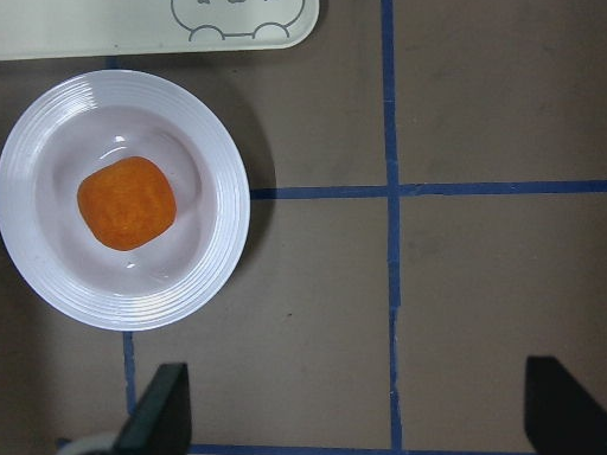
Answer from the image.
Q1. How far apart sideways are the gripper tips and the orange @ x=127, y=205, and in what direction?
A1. I'd say 15.6 cm left.

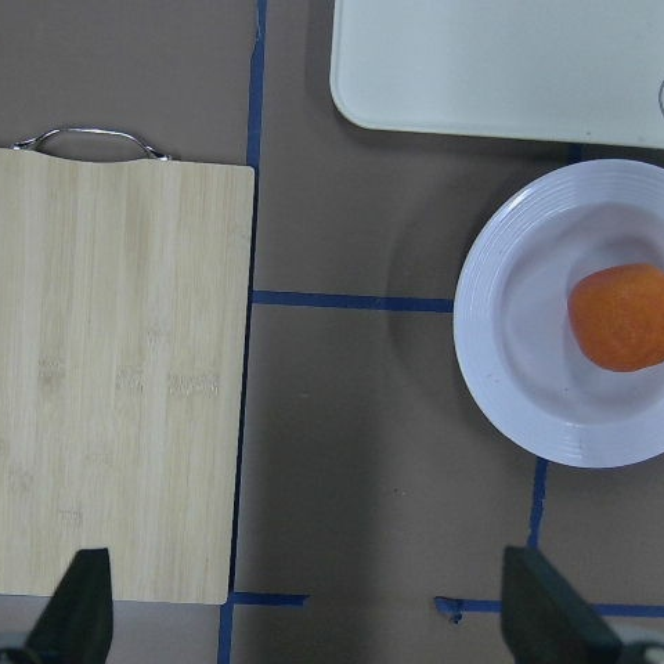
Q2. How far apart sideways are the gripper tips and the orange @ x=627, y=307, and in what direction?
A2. I'd say 23.6 cm right.

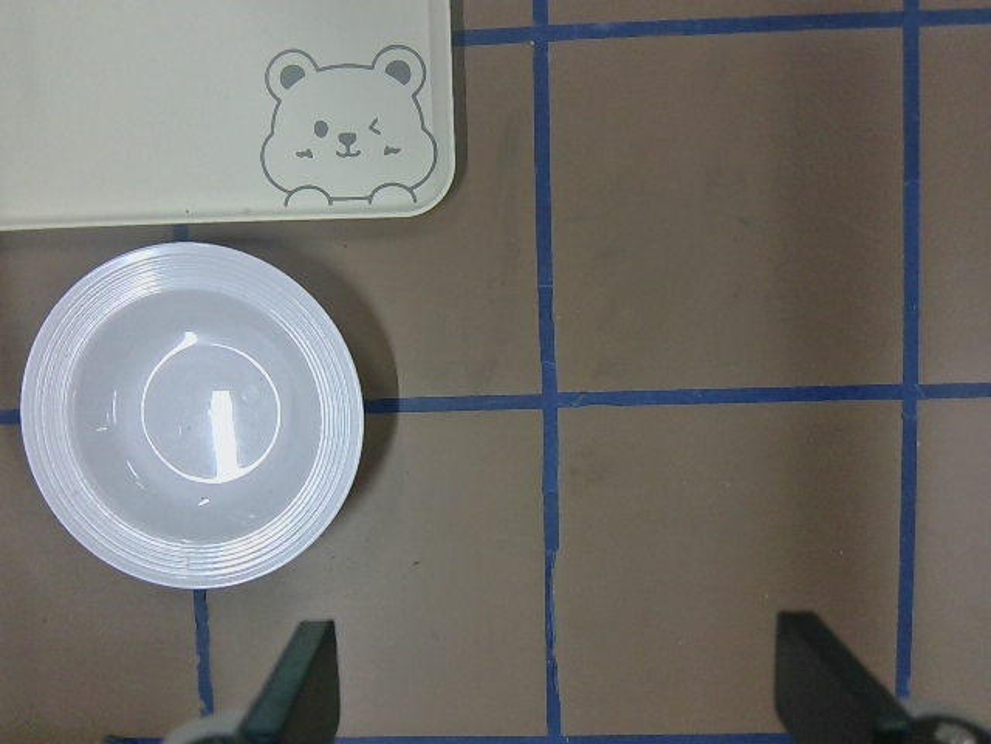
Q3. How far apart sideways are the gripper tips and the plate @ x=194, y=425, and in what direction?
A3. I'd say 21.9 cm left.

